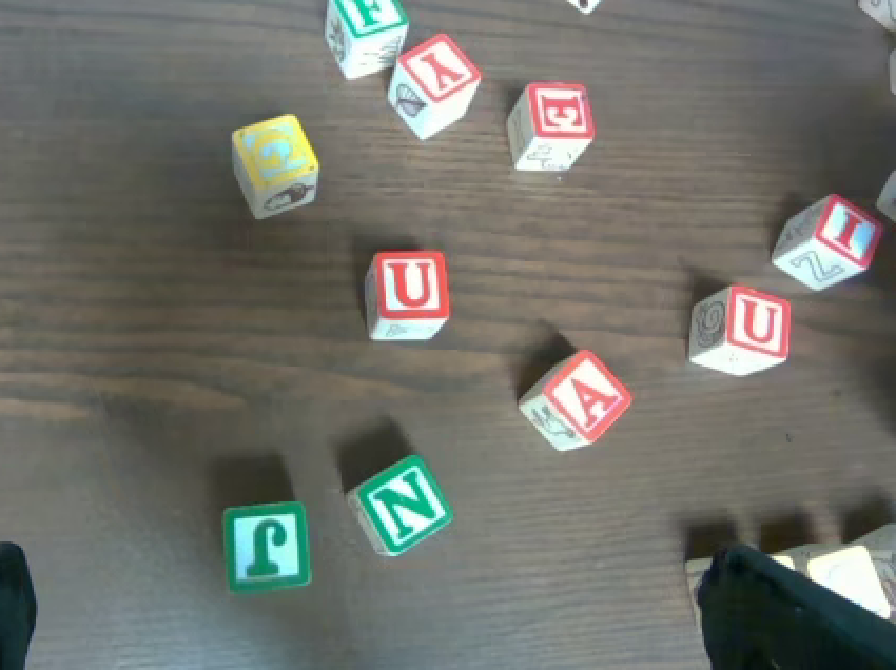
Prompt: Planning a pinch grasp: is the yellow-faced cube near (x=268, y=144) narrower than the 2 cm finger gap?
Response: no

Prompt: Would the green block near (x=264, y=527) make it through a 8 cm-wide passage?
Response: yes

Prompt: How far is the yellow-faced cube near (x=268, y=144) from the green block near (x=264, y=527) in centimetres?
Response: 16.0 cm

